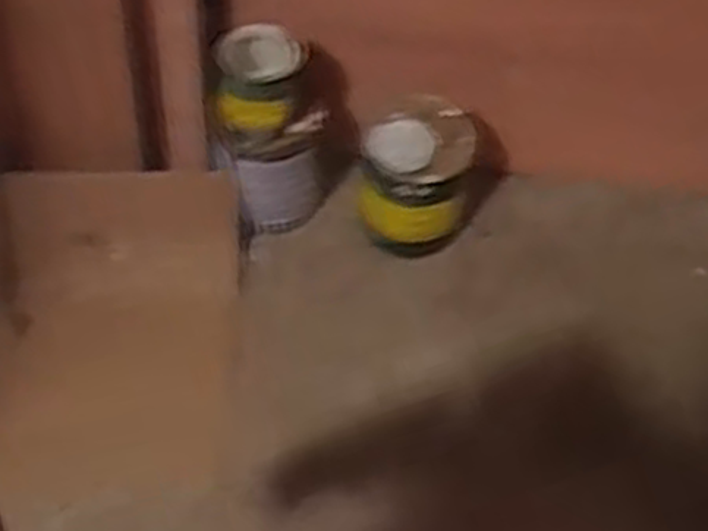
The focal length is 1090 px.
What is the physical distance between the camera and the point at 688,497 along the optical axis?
1.527 metres

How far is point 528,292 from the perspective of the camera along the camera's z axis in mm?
1660

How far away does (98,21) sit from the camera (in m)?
1.506

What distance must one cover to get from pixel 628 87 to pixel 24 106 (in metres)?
0.916

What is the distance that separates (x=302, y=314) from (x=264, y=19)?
43.8cm

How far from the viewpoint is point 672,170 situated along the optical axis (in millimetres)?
1766

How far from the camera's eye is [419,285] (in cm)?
166.1

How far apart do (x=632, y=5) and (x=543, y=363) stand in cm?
55.9

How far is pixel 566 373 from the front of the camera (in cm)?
160.5

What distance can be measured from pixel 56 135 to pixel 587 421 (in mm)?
856

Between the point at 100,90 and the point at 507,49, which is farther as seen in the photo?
the point at 507,49

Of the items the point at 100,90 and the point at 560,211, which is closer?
the point at 100,90

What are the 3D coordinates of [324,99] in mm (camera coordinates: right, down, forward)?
(-39, -233, 1508)

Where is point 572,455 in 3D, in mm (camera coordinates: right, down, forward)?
(310, 265, 1546)

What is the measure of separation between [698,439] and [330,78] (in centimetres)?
74.1

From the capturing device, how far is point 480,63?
171.8 cm

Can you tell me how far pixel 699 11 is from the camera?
1.607 meters

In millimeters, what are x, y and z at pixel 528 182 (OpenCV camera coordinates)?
(280, -133, 1722)

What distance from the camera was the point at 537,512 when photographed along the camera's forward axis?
4.877ft

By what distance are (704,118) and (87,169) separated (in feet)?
3.141
